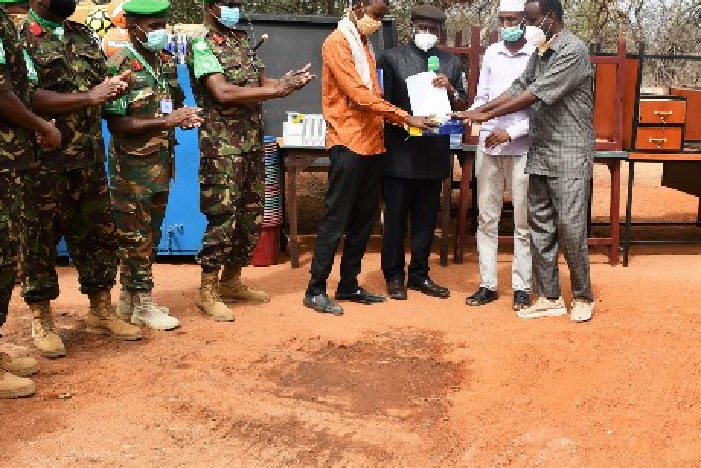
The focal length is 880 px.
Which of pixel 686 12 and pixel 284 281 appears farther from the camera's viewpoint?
pixel 686 12

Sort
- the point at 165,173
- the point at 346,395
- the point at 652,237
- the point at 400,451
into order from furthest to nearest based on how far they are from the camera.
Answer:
the point at 652,237 → the point at 165,173 → the point at 346,395 → the point at 400,451

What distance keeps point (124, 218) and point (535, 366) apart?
262cm

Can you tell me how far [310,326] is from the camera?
19.1ft

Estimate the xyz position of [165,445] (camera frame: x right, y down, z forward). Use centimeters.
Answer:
(-83, 94, 399)

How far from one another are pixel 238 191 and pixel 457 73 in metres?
1.90

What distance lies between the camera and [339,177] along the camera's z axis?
19.6ft

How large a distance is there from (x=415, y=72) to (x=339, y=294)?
1696 millimetres

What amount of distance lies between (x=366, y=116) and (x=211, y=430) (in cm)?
256

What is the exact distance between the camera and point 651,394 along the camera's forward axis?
457 centimetres

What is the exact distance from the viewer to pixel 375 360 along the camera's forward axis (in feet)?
17.1

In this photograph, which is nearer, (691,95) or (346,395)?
(346,395)

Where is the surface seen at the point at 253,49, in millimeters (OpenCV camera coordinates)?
(-656, -1249, 5925)

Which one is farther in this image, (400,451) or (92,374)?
(92,374)

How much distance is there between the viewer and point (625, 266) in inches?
300

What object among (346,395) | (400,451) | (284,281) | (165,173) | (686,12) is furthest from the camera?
(686,12)

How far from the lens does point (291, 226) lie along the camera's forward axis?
24.8ft

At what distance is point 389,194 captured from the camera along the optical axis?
250 inches

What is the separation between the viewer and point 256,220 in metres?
6.01

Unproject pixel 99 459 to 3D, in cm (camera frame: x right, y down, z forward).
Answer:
(-108, 97, 384)

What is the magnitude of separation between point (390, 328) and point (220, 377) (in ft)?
4.50

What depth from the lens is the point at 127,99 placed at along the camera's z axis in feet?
17.2

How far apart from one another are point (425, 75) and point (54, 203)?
8.54 ft
